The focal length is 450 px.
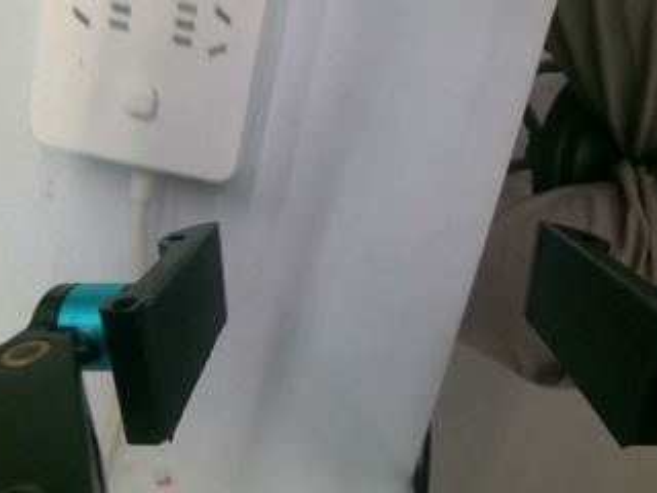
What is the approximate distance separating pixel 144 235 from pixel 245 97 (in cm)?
8.3

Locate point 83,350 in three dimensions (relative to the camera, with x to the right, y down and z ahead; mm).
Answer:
(-44, 18, 80)

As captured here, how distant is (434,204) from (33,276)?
207 mm

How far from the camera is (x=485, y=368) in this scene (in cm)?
102.0

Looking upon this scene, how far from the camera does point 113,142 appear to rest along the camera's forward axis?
187mm

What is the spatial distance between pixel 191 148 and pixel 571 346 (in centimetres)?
15.9

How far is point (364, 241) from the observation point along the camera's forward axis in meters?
0.23

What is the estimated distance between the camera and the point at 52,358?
0.215 ft

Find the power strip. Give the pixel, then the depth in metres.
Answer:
(155, 85), 0.184 metres

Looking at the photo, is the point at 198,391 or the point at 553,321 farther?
the point at 198,391

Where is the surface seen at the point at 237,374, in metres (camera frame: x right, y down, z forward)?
(-0.050, 0.070, 0.244)

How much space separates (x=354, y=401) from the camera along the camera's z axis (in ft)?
0.82

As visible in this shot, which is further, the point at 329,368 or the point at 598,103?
the point at 598,103

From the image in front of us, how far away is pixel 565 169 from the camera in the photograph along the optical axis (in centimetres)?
47.9

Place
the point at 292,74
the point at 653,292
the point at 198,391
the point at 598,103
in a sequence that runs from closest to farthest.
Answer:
the point at 653,292 → the point at 292,74 → the point at 198,391 → the point at 598,103

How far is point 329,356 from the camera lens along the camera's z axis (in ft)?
0.80

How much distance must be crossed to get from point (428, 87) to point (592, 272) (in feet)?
0.51

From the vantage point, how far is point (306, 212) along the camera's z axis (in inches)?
8.96
